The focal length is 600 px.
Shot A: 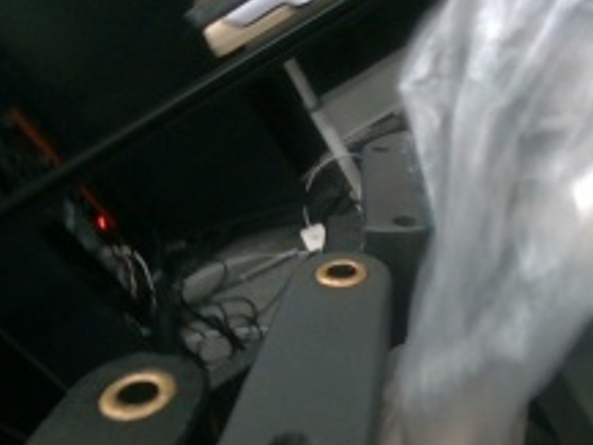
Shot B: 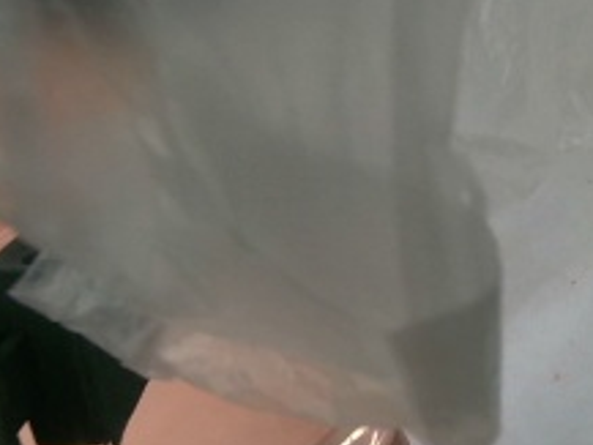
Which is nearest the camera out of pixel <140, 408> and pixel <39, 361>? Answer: Pixel <39, 361>
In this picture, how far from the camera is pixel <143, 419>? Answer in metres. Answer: 0.22 m
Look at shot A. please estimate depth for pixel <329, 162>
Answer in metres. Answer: 1.68 m
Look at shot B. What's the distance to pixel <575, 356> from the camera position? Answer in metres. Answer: 0.18 m
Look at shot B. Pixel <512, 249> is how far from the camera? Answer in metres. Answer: 0.21 m
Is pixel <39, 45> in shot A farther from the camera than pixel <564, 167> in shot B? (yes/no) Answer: Yes
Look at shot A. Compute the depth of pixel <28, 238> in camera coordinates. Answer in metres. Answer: 1.33 m
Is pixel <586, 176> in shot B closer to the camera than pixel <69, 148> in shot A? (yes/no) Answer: Yes
